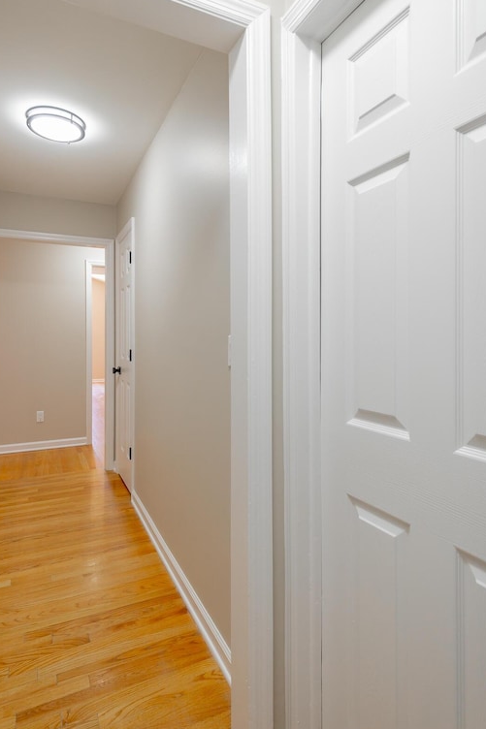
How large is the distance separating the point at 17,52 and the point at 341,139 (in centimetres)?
171

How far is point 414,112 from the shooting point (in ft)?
2.75

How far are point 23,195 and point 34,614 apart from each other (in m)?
3.24

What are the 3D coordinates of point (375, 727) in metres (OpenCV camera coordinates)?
(0.30, 0.82, 1.04)

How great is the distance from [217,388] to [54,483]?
2763 mm

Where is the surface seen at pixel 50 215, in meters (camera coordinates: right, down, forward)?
(-1.75, -1.36, 3.72)

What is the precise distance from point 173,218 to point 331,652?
1960mm

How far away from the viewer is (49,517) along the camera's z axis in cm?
306

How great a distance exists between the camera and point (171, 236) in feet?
7.42

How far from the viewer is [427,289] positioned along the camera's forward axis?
2.75 ft

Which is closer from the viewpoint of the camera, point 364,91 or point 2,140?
point 364,91

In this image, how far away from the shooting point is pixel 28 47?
1766 millimetres

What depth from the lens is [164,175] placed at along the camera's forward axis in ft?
7.78

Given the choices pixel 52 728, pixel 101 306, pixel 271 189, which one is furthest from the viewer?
pixel 101 306

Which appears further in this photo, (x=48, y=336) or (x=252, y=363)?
(x=48, y=336)

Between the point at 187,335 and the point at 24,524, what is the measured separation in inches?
76.7

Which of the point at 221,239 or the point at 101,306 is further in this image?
the point at 101,306

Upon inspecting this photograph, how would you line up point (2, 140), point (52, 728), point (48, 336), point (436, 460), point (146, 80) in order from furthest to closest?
point (48, 336), point (2, 140), point (146, 80), point (52, 728), point (436, 460)

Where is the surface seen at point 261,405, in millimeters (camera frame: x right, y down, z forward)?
(47, 104, 1123)

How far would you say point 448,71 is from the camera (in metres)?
0.76

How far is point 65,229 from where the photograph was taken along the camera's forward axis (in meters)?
3.76

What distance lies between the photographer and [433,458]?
859mm

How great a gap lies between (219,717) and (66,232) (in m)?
3.64
